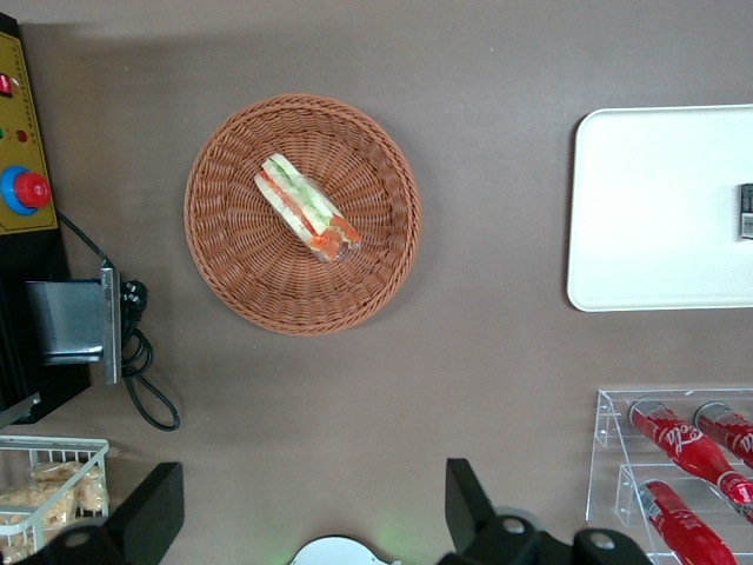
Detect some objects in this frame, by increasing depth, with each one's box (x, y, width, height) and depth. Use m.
wrapped sandwich: [254, 153, 107, 109]; 0.508 m
red soda bottle: [638, 480, 99, 85]; 0.520 m
white wire basket: [0, 436, 109, 128]; 0.532 m
red soda bottle: [629, 399, 124, 105]; 0.573 m
brown wicker basket: [185, 94, 236, 241]; 0.604 m
white tray: [567, 105, 186, 206]; 0.604 m
packaged bread: [0, 481, 76, 46]; 0.624 m
red soda bottle: [694, 401, 59, 67]; 0.637 m
clear plastic bin: [586, 388, 167, 177]; 0.677 m

